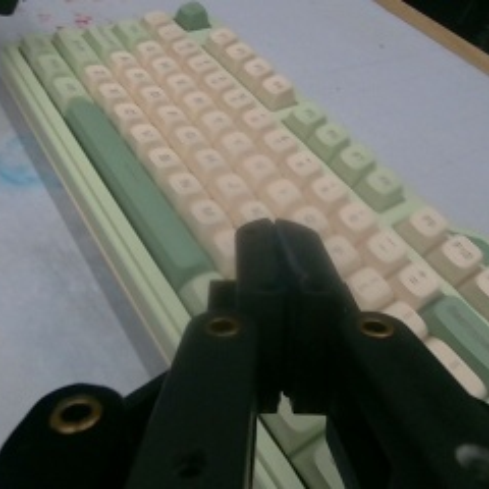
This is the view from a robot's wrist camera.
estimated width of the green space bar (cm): 1.7
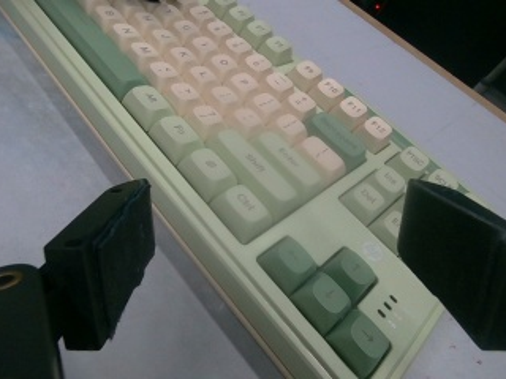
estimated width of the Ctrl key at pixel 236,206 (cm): 2.2
